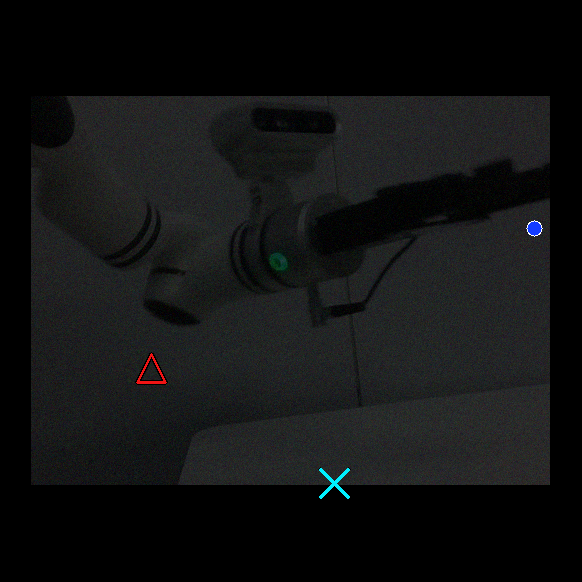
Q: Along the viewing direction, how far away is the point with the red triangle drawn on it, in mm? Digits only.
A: 820
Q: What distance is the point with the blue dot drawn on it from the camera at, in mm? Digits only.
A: 809
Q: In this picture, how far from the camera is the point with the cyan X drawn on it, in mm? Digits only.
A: 593
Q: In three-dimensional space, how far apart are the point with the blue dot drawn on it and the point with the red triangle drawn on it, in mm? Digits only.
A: 459
